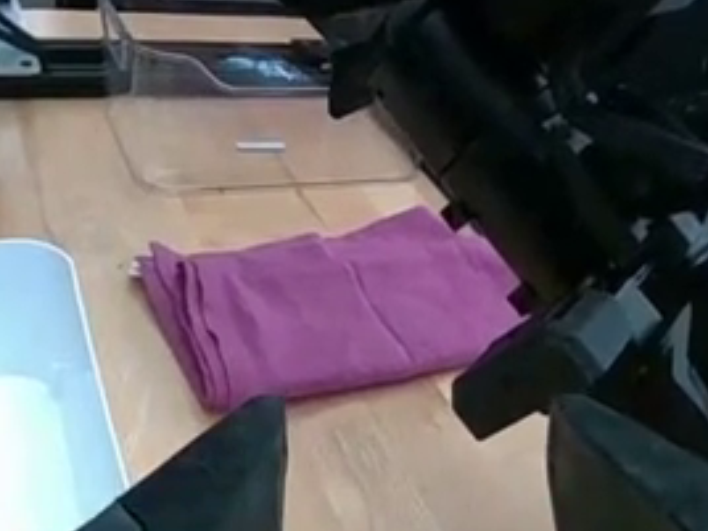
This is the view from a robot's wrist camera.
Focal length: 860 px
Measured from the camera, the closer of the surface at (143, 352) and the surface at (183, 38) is the surface at (143, 352).
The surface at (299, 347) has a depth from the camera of 47.0 cm.
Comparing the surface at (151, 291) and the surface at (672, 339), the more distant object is the surface at (151, 291).
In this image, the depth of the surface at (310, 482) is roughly 41.5 cm.
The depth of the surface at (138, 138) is 59.3 cm.
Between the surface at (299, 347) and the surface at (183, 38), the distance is 40.3 cm.
